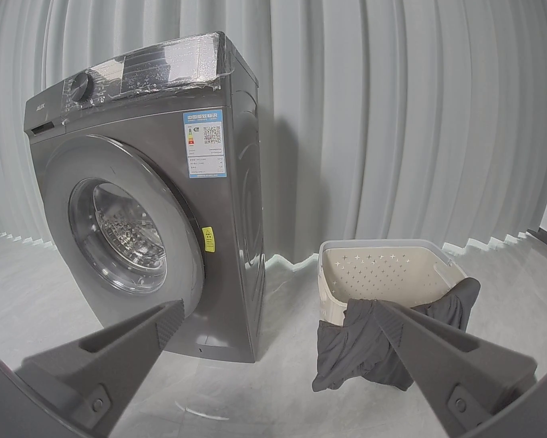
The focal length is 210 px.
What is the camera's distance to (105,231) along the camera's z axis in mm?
511

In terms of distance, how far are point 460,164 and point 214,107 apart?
3.747 feet

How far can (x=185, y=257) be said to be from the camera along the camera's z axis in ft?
1.20

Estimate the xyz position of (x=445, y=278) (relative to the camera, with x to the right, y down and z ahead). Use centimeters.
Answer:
(48.8, 18.1, 48.6)

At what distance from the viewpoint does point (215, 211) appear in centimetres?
36.6

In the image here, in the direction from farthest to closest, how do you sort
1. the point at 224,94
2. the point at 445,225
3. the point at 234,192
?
the point at 445,225 > the point at 234,192 > the point at 224,94

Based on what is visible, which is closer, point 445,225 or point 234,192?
point 234,192

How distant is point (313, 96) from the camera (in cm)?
74.3

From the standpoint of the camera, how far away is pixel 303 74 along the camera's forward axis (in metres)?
0.68

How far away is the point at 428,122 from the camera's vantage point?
2.421ft

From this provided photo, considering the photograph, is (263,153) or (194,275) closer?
(194,275)

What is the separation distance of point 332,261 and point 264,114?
615 millimetres

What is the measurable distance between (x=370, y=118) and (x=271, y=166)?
19.43 inches

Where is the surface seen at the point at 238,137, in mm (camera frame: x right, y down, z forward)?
(-66, -152, 371)

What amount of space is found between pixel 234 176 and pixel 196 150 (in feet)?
0.26

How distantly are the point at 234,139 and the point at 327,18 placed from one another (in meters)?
0.81

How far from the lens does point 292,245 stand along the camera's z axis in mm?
1003

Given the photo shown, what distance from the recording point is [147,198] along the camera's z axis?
32.9 centimetres

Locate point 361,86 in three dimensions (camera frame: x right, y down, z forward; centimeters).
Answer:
(34.6, -50.9, 67.7)

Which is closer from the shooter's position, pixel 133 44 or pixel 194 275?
pixel 194 275

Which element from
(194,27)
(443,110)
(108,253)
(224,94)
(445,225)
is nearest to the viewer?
(224,94)

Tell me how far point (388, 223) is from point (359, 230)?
0.15 m

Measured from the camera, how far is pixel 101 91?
269 mm
